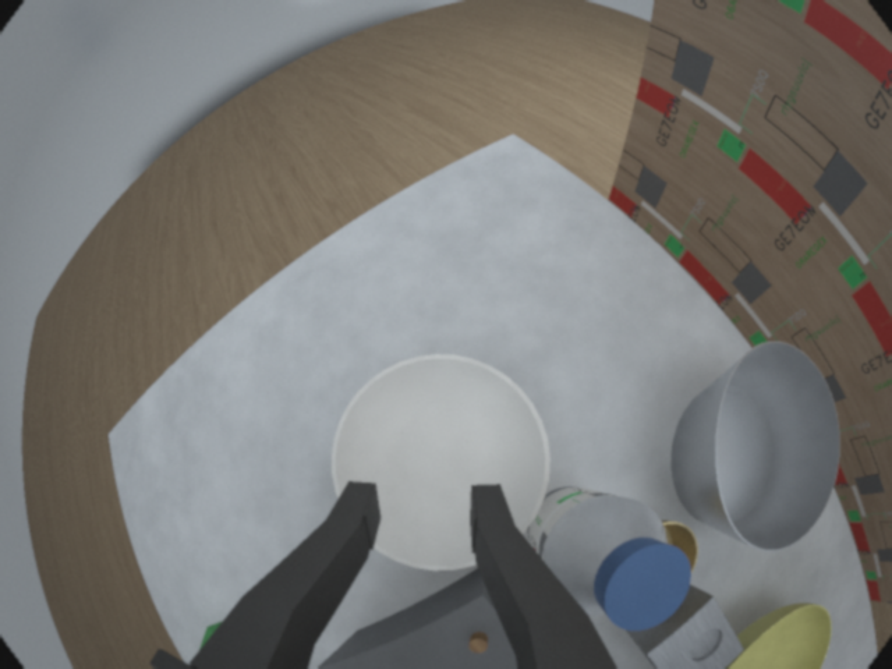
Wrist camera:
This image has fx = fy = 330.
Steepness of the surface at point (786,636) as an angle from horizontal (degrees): 31
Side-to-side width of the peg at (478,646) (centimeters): 1
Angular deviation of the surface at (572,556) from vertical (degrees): 28
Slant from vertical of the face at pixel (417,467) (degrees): 90
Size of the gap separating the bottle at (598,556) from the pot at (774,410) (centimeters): 5
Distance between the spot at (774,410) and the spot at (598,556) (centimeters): 23
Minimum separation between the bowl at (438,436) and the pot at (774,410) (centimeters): 9
